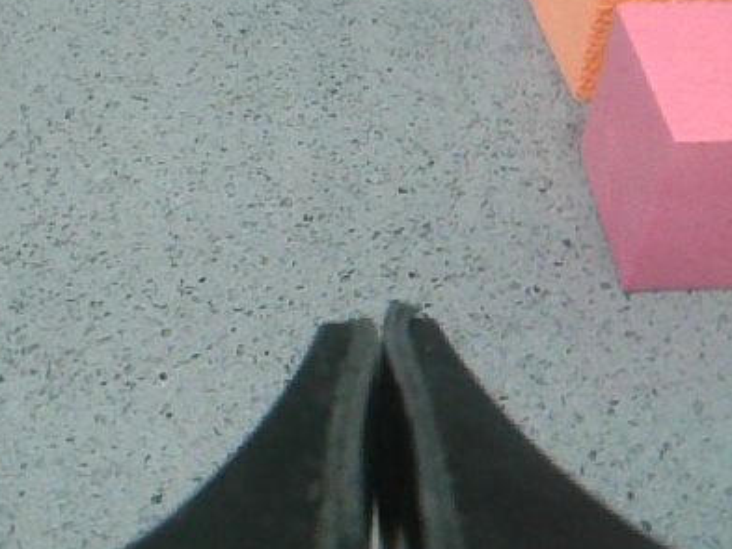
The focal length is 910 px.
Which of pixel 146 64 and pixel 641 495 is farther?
pixel 146 64

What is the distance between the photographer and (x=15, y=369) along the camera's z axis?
24.4 centimetres

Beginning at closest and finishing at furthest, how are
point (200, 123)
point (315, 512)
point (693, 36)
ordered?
point (315, 512)
point (693, 36)
point (200, 123)

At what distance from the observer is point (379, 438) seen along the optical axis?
4.20 inches

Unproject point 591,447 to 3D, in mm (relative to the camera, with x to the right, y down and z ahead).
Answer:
(56, 42, 232)

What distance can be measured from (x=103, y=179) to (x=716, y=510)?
19.6 centimetres

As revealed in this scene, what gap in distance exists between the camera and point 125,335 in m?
0.25

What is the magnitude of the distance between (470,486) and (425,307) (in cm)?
18.1

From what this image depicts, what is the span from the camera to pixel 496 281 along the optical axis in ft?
0.87

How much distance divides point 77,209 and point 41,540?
0.336ft

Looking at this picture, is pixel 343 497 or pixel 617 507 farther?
pixel 617 507

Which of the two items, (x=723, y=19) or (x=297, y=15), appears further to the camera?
(x=297, y=15)

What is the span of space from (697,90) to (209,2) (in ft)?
0.65

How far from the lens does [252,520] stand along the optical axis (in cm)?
7.3

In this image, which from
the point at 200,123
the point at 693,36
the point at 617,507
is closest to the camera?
the point at 617,507

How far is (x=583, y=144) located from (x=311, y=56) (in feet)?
0.34

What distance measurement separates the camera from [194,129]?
0.30 metres

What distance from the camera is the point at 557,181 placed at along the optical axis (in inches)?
11.45

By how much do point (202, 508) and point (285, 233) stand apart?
0.20 m

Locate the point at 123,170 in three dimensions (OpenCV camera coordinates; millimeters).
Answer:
(-77, -33, 290)

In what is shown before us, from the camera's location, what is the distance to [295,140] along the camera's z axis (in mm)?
301

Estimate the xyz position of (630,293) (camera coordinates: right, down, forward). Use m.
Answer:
(0.076, 0.005, 0.263)

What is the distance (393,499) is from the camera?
0.320 feet
